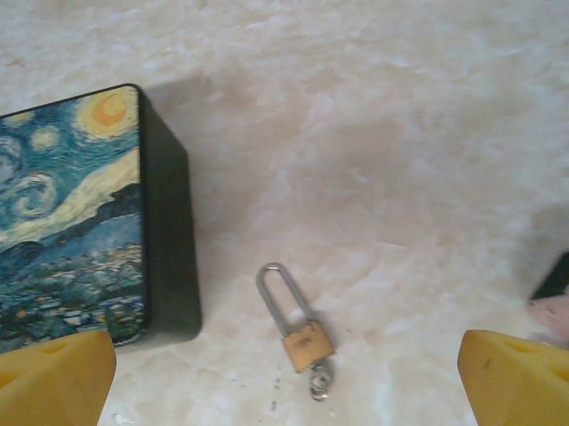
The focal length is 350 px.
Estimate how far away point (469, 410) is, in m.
0.223
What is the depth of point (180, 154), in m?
0.299
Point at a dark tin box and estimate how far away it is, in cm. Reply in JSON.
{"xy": [98, 248], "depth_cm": 20.6}
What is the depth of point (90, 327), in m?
0.190
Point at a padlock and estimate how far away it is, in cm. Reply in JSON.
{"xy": [308, 345], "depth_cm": 23.7}
